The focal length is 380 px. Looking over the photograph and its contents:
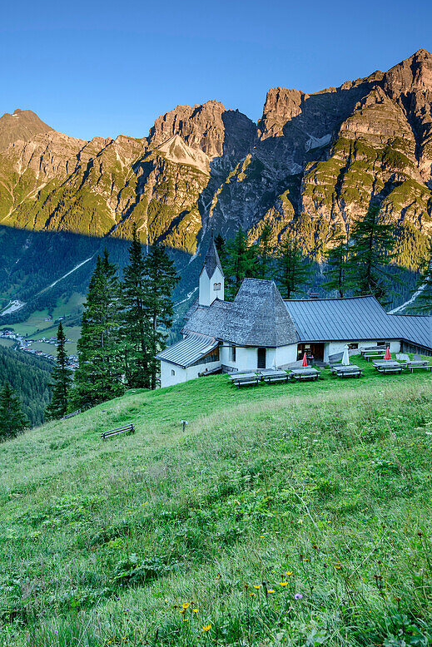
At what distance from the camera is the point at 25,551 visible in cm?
824

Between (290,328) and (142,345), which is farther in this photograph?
(142,345)

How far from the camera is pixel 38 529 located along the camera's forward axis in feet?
30.6

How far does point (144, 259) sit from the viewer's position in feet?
131

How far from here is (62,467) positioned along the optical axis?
14984 mm

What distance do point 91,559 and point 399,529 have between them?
17.5 feet

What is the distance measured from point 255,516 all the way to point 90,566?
3.08 metres

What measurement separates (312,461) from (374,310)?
1241 inches

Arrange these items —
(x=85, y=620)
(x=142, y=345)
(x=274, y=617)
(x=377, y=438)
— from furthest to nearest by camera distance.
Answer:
(x=142, y=345) → (x=377, y=438) → (x=85, y=620) → (x=274, y=617)

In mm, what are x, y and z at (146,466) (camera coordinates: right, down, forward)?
(-2209, 4532, 12188)

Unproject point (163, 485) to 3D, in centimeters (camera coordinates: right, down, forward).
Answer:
(-140, 426, 1019)

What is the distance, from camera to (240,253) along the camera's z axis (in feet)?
153

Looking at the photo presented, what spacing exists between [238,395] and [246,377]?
2.44 metres

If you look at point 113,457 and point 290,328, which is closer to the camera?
point 113,457

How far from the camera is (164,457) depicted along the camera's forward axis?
12.8 m

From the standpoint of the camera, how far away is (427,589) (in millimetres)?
3420

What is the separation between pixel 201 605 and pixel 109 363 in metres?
35.8

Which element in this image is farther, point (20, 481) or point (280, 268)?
point (280, 268)

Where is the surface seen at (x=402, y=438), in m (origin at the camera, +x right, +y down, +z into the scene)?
(4.57, 2.83, 9.76)

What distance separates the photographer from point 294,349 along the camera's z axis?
3451cm

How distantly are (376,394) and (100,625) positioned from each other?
13.5 m

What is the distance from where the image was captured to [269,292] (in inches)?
1349

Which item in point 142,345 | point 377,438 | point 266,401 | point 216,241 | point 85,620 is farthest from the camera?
point 216,241
